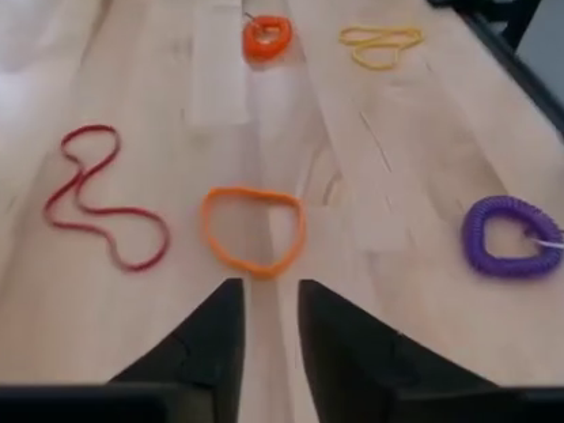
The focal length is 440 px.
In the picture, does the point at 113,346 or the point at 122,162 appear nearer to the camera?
the point at 113,346

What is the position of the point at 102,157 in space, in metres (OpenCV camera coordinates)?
(-0.115, -0.035, 0.271)

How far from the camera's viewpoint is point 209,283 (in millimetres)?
211

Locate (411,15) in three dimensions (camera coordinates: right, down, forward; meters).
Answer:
(0.117, -0.180, 0.424)

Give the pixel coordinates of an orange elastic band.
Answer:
[252,229]

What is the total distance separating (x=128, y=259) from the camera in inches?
8.61

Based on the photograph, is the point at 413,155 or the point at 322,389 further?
the point at 413,155

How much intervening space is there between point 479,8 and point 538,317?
1.120 feet

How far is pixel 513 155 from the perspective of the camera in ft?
0.95

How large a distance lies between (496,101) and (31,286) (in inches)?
12.72

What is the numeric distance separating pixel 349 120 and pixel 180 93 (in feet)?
0.41

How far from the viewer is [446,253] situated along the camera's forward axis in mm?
233

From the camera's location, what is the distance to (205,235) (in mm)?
232

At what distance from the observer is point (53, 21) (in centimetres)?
40.0

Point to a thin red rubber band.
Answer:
(64, 208)

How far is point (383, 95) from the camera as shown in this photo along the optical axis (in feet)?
1.08

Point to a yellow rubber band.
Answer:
(381, 44)

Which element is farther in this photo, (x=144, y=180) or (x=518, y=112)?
(x=518, y=112)

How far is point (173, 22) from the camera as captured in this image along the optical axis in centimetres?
40.3

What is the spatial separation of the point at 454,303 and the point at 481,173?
0.326 feet
